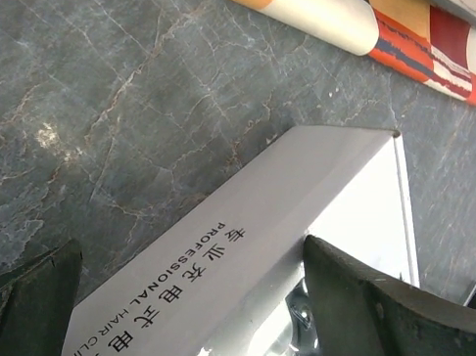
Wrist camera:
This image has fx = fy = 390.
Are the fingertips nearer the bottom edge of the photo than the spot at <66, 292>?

No.

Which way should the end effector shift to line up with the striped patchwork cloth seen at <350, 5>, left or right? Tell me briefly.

Right, no doubt.

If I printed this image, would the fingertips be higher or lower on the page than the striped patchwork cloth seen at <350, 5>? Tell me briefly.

The fingertips are lower in the image.

